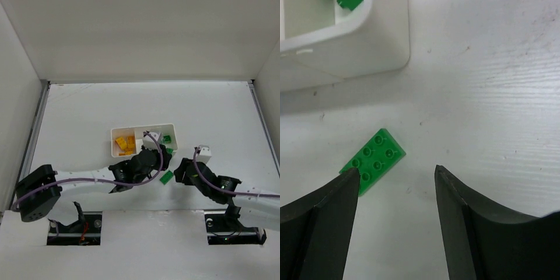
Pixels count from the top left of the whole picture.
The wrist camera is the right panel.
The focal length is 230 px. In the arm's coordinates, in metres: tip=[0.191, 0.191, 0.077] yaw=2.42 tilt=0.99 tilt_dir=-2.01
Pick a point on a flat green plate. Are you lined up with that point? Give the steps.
Flat green plate: pixel (375, 156)
Where the gripper would land if lowered vertically: (424, 167)
Error right in the picture ~ -0.041 m
Error up in the picture ~ 0.010 m
Picture right, in the arm's axes = (cos(yaw), sin(yaw)) = (cos(2.42), sin(2.42)) = (-0.751, 0.661)
Picture up, in the arm's axes = (-sin(yaw), cos(yaw)) = (-0.661, -0.751)
Move = error right * picture right + error up * picture up = -0.041 * (-0.751, 0.661) + 0.010 * (-0.661, -0.751) = (0.024, -0.035) m
Target = tip + move = (0.191, 0.191) + (0.024, -0.035) = (0.215, 0.156) m
Distance to move = sqrt(0.024**2 + (-0.035)**2) = 0.042 m
Lined up (within 0.02 m)? 0.042 >= 0.02, so no
